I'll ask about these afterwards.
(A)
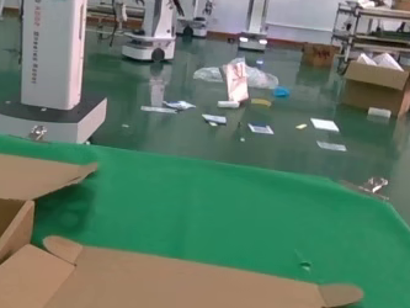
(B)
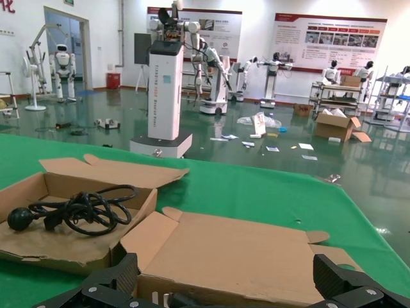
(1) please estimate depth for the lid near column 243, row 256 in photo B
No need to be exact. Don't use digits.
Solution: thirty-seven centimetres
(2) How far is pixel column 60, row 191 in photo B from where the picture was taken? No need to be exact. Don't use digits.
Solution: fifty-two centimetres
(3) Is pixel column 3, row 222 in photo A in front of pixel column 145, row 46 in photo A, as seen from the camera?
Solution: yes
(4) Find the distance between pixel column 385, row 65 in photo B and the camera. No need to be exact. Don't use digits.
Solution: five hundred seventy-nine centimetres
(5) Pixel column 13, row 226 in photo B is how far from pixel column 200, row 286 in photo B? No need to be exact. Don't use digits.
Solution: thirty-three centimetres
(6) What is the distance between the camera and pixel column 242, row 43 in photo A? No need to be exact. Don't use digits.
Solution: six hundred seventy-eight centimetres
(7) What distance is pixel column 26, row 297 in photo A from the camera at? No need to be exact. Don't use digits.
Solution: thirty-five centimetres
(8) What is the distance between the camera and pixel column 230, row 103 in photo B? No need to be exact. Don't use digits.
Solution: seven hundred ten centimetres
